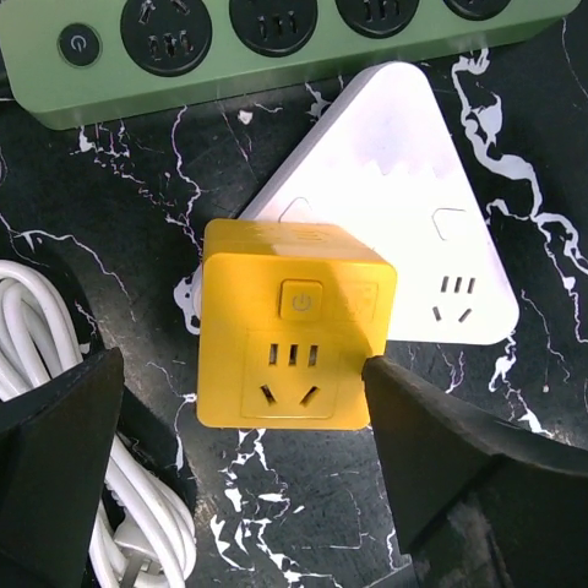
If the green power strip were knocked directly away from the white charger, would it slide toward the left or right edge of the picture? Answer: left
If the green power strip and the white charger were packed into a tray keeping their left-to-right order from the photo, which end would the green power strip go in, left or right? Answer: left
